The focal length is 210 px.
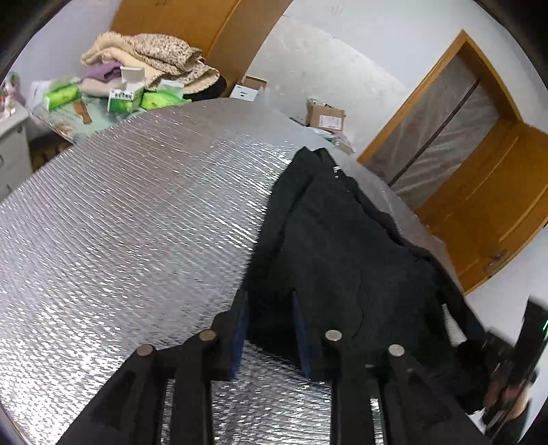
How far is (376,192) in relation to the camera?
0.467 metres

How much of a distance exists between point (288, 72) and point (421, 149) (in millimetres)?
1201

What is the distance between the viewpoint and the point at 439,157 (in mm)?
1265

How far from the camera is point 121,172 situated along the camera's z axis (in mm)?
156

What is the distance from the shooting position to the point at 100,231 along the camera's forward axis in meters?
0.118

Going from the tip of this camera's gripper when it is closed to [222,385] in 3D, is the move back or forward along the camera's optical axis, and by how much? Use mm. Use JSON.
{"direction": "back", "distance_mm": 29}

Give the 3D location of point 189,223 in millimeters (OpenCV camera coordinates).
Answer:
(-68, -14, 163)

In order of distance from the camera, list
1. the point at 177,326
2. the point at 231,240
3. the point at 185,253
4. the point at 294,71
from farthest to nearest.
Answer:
the point at 294,71 > the point at 231,240 > the point at 185,253 > the point at 177,326

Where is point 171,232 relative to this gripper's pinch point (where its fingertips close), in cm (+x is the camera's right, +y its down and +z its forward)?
(-7.8, -4.1, 1.9)

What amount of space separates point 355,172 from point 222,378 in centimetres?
51.8

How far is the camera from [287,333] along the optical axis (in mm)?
125

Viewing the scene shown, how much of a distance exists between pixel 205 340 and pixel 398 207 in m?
0.587

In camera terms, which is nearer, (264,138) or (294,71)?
(264,138)

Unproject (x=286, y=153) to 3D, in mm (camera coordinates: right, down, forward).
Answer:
(24, -148, 337)

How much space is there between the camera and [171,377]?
61 millimetres

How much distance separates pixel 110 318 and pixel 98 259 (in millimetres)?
43

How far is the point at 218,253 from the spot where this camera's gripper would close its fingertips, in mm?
56

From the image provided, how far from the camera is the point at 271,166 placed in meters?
0.283

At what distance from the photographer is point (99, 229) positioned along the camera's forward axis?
11.8cm

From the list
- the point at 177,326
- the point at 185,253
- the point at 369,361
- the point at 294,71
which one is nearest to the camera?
the point at 369,361

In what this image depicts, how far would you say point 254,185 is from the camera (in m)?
0.235

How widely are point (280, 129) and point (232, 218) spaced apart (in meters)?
0.321

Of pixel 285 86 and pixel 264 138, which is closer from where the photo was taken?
pixel 264 138

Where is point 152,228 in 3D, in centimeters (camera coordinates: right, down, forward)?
(-9.2, -0.9, 14.3)

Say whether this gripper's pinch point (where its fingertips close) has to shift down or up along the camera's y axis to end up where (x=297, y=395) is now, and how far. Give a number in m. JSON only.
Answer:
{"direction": "down", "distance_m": 0.074}

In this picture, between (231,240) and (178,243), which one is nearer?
(178,243)

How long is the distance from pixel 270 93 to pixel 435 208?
62.06 inches
